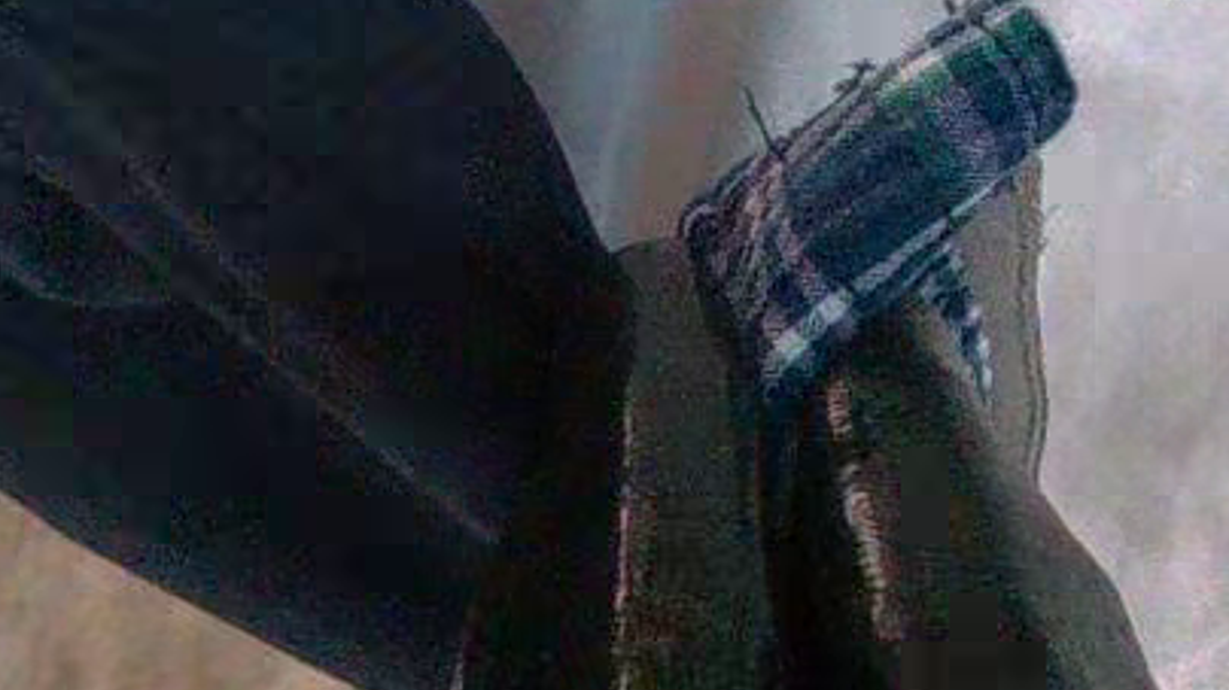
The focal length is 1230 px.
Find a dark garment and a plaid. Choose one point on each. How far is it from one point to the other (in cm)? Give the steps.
Dark garment: at (86, 117), depth ≈ 9.0 cm
Plaid: at (828, 223), depth ≈ 7.1 cm
Difference across the image ≈ 5.2 cm
Depth difference = 9.0 - 7.1 = 1.9 cm
Total distance = √(difference across the image² + depth difference²) = √(5.2² + 1.9²) = 5.5 cm
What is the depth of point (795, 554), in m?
0.067
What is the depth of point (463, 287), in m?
0.091
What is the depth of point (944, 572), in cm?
6.0
